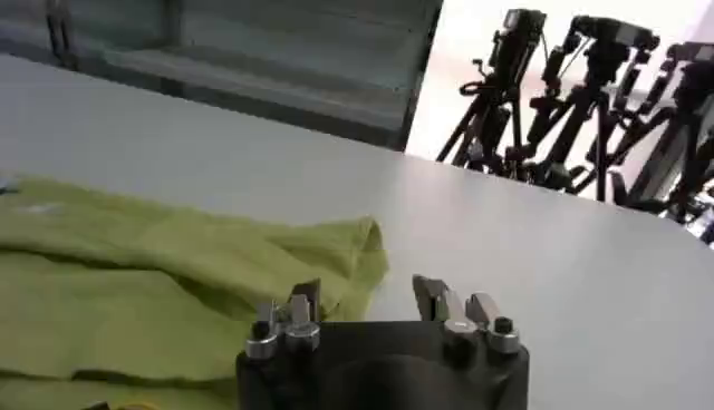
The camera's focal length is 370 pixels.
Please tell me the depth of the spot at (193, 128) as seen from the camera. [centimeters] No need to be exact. about 48 cm
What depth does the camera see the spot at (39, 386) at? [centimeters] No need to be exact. about 17 cm
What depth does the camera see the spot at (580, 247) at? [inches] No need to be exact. about 16 in
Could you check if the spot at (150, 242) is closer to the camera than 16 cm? no
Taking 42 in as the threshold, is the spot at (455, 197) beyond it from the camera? no
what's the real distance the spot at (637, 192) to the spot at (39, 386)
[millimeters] about 1487 mm
